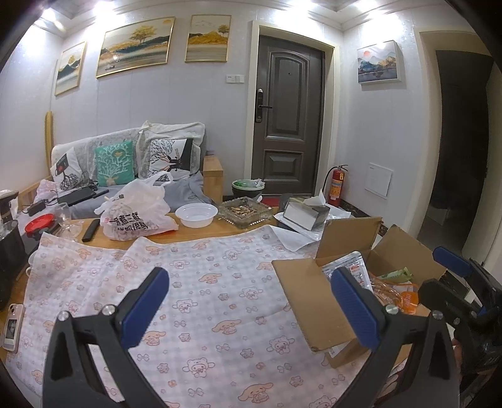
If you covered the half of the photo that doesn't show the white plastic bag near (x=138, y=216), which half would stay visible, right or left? left
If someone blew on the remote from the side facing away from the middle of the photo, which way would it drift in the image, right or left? right
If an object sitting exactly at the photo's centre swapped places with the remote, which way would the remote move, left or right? right
